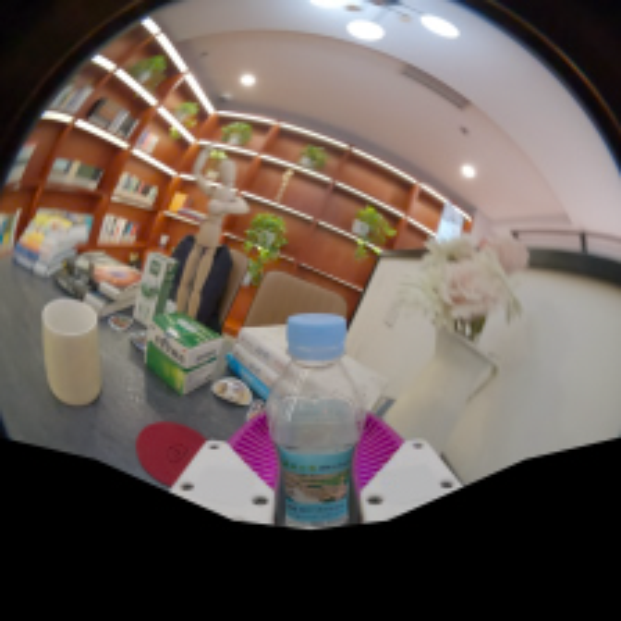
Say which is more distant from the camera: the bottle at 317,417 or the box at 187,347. box
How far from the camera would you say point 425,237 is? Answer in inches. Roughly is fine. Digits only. 92
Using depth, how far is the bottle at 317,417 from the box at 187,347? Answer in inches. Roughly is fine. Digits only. 9
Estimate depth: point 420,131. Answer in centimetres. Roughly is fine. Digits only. 148
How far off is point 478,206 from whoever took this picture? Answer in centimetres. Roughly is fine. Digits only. 206
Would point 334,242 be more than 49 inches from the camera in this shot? Yes.
